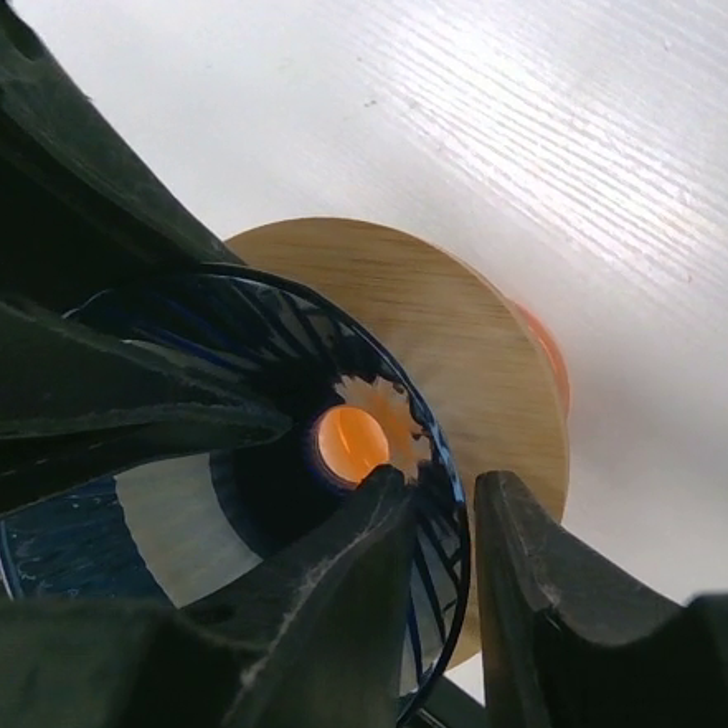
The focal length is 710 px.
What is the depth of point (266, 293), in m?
0.131
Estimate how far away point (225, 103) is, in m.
0.320
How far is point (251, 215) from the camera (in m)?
0.324
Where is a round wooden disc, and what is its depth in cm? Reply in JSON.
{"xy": [439, 317], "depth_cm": 16.6}
